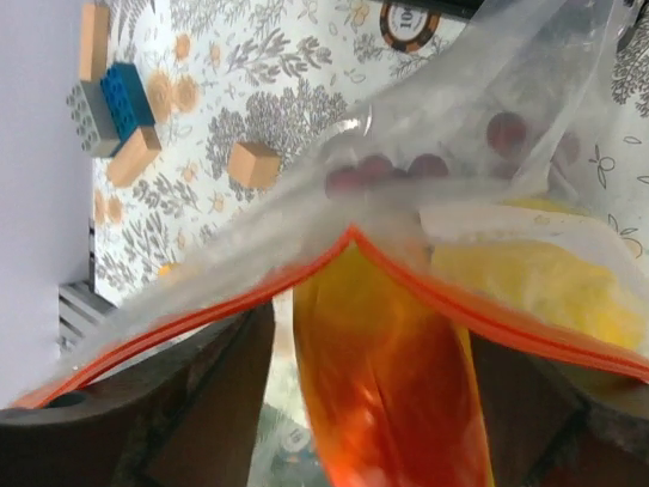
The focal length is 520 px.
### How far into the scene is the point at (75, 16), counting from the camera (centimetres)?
About 60.2 centimeters from the camera.

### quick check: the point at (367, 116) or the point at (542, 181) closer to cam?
The closer one is the point at (542, 181).

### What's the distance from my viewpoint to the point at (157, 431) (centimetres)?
Close to 7.7 centimeters.

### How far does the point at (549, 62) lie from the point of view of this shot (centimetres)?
Roughly 23.8 centimeters.

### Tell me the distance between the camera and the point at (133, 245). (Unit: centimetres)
The point at (133, 245) sits about 53.7 centimeters away.

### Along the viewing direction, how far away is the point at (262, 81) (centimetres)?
Roughly 38.3 centimeters from the viewpoint.

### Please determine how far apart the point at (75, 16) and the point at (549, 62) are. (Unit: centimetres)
Looks like 55.6 centimeters.

